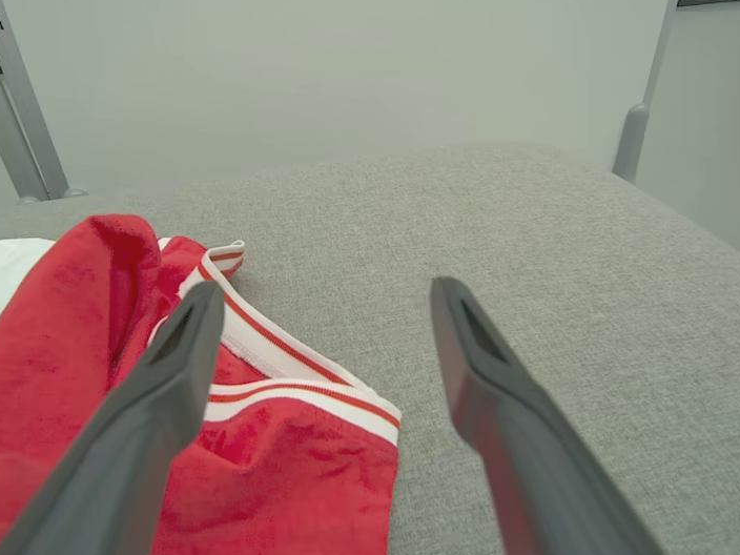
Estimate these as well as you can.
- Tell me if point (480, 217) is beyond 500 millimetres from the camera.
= No
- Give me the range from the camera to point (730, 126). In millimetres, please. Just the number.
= 2012
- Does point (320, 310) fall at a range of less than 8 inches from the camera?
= No
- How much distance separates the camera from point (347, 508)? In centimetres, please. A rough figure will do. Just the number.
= 19
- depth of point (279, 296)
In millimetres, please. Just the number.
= 293
